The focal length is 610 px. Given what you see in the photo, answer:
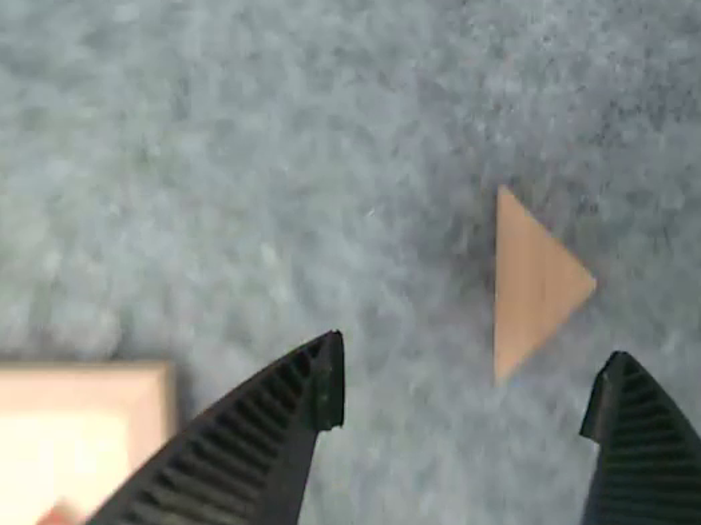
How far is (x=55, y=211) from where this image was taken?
16.1cm

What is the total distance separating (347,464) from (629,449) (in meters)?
0.090

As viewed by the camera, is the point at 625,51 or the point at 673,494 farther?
the point at 625,51

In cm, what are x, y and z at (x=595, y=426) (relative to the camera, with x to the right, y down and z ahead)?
(4.1, 2.7, 10.1)

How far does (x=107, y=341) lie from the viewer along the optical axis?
0.537 feet

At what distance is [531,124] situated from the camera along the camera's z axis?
15.6 cm

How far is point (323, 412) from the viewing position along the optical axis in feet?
0.369

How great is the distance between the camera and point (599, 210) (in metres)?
0.158

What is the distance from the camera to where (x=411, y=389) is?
164 mm

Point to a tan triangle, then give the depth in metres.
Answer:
[534,283], 0.152 metres

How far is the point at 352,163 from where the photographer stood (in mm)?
157

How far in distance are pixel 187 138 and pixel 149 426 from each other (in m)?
0.075

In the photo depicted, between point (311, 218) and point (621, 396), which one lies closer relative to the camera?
point (621, 396)

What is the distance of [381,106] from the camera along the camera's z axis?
15.6 cm

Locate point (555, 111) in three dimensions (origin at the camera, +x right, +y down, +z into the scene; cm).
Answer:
(5.3, -3.9, 15.5)

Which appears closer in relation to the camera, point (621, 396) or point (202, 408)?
point (621, 396)

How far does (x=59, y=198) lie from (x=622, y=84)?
14.8cm

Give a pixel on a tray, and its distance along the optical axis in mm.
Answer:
(55, 372), 162 mm

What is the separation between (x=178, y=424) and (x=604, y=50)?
148 millimetres
